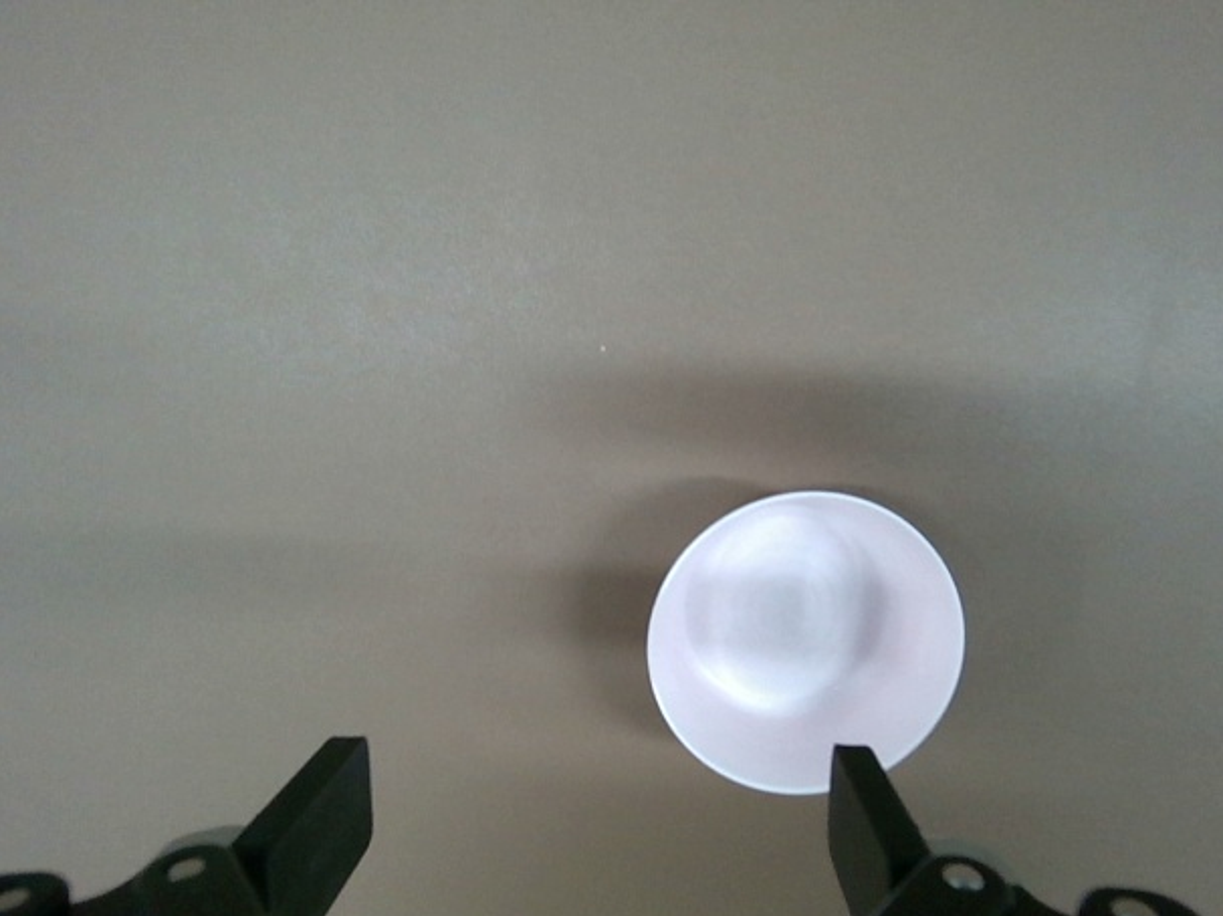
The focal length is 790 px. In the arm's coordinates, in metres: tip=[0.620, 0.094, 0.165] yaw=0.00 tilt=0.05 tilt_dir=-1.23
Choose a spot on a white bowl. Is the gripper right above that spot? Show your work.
White bowl: pixel (808, 624)
Going straight down, the gripper lands at: (619, 585)
Gap right in the picture ≈ 0.081 m
Gap up in the picture ≈ -0.019 m
Picture right, in the arm's axes = (cos(yaw), sin(yaw)) = (cos(0.00), sin(0.00)) = (1.000, 0.000)
Picture up, in the arm's axes = (-sin(yaw), cos(yaw)) = (0.000, 1.000)
Move = gap right · picture right + gap up · picture up = 0.081 · (1.000, 0.000) + (-0.019) · (0.000, 1.000) = (0.081, -0.019) m
Target = tip + move = (0.620, 0.094) + (0.081, -0.019) = (0.701, 0.075) m
Distance to move = √(0.081² + (-0.019)²) = 0.083 m
Lined up (within 0.02 m)? 0.083 ≥ 0.02, so no
